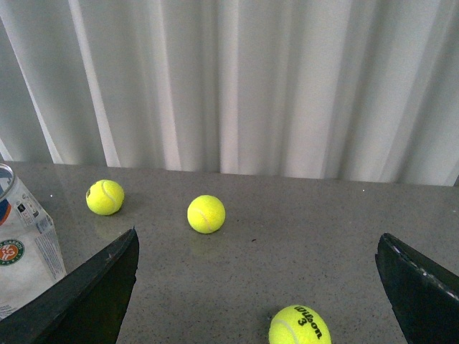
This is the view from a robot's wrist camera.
In reality, the ball at (206, 209) is 6.7 centimeters wide.
